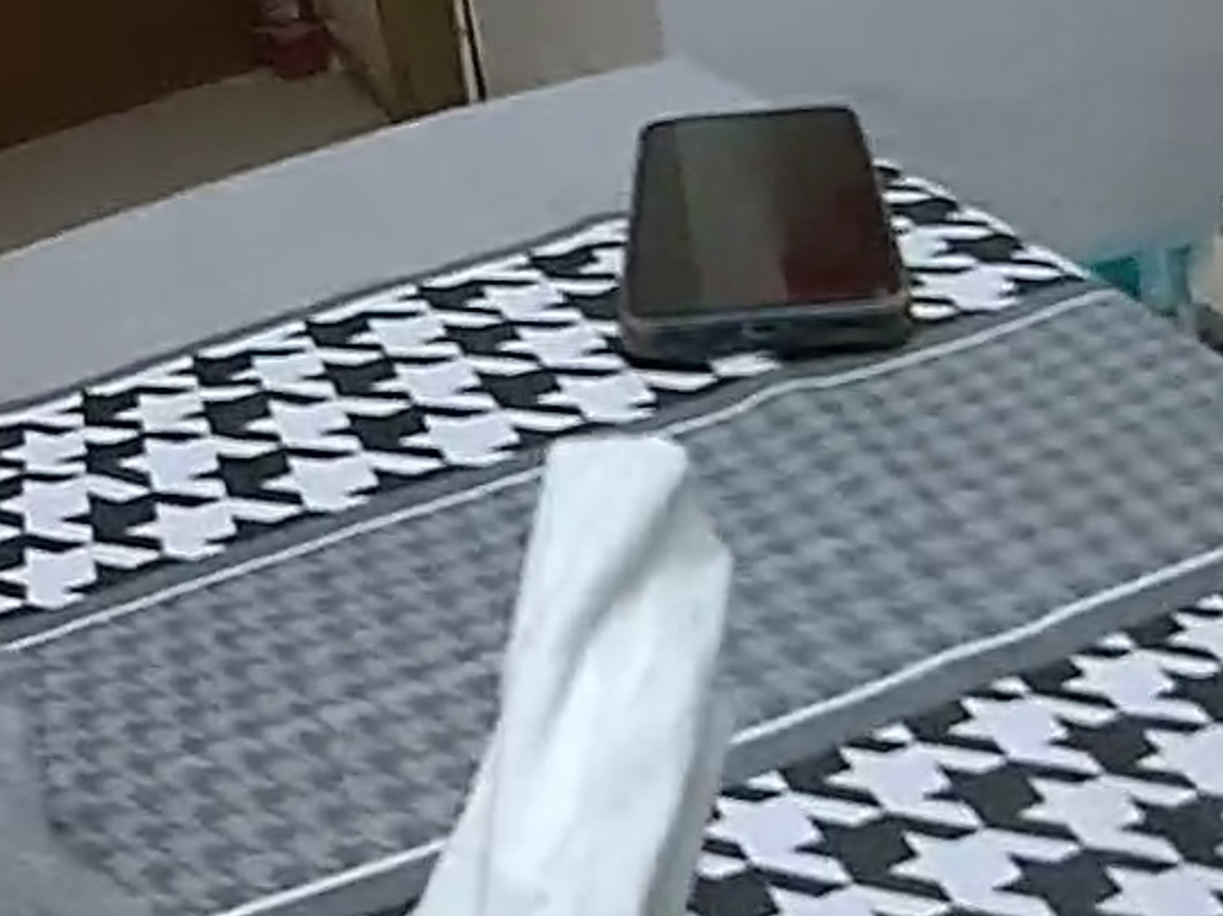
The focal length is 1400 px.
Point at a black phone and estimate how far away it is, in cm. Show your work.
Location: (759, 231)
Edges: (628, 244), (891, 225)
Apparent size = sqrt((891 - 628)**2 + (244 - 225)**2) = 264 px
Physical size ~ 7.6 cm
Distance from the camera = focal length * physical size / apparent size = 1400 * 7.6 / 264 = 40.3 cm
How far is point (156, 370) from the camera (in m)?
0.411
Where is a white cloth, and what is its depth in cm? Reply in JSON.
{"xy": [568, 857], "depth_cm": 12.4}
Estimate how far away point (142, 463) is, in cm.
36.6
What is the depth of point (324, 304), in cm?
42.6
